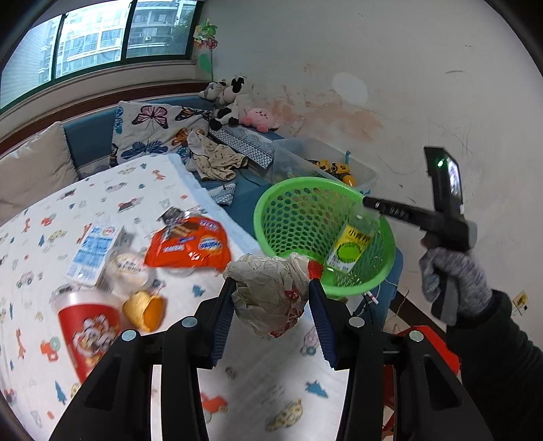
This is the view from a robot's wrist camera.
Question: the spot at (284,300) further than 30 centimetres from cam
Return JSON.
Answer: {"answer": false}

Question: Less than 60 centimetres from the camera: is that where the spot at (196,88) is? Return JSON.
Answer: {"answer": false}

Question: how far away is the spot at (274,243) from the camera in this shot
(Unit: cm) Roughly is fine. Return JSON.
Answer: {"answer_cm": 51}

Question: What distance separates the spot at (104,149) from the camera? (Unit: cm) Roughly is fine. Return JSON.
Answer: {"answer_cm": 80}

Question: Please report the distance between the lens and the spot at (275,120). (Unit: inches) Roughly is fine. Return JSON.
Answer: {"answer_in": 44}

